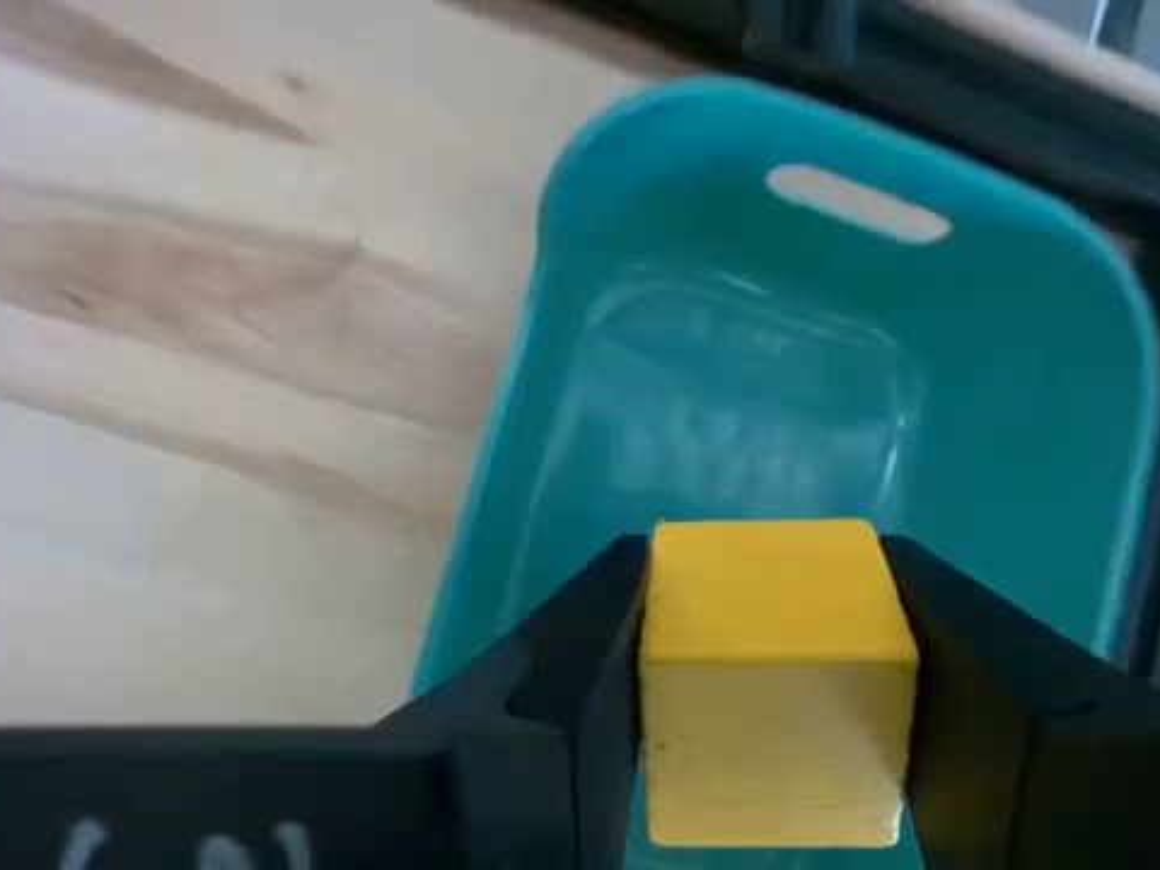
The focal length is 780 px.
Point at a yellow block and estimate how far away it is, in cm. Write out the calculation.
Pixel: (774, 634)
Edges: (641, 685), (914, 685)
Apparent span = 914 - 641 = 273 px
Actual span ≈ 2.9 cm
Distance = focal length * actual span / apparent span = 780 * 2.9 / 273 = 8.3 cm
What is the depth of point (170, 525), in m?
0.153
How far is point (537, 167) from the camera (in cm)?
17.0
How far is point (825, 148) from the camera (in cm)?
12.6
